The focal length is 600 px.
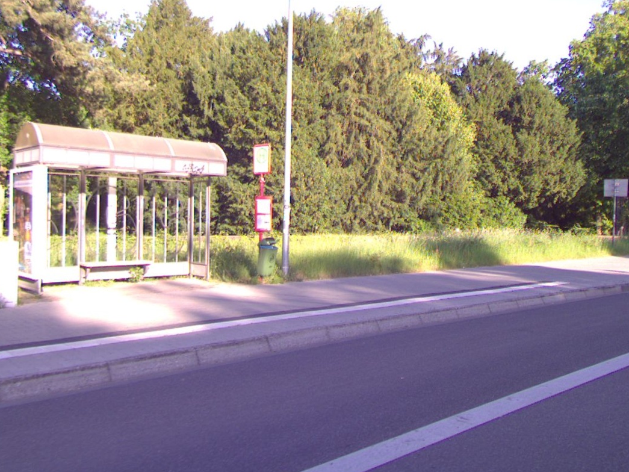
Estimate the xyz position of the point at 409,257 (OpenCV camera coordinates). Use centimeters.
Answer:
(269, 60, 1718)

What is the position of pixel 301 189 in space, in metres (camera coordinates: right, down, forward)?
(-0.80, -2.73, 36.37)

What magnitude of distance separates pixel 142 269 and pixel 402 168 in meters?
32.6

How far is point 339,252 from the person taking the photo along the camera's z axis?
1630cm

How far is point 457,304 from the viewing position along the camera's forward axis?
9947 mm

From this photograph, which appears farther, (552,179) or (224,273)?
(552,179)

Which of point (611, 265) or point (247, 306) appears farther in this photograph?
point (611, 265)

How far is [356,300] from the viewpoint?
10.2m

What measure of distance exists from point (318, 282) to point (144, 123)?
109 feet

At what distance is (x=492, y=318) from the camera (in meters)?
9.49

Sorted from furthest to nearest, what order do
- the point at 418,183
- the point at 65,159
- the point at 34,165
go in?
the point at 418,183, the point at 34,165, the point at 65,159

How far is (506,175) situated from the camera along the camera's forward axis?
160 ft

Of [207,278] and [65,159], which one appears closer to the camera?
[65,159]

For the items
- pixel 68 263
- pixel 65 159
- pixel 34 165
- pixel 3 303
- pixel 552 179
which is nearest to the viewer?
pixel 3 303

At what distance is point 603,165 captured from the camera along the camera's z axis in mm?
60327

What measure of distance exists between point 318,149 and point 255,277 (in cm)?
2953

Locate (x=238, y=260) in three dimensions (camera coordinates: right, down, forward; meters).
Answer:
(-1.79, 0.56, 13.88)

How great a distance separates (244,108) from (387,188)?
11.8 m

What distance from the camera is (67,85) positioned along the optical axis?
1183 inches

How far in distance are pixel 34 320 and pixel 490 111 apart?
46.5 meters

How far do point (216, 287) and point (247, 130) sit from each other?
89.4ft

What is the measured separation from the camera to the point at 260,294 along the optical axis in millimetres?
10666

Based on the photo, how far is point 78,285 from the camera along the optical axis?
11600mm
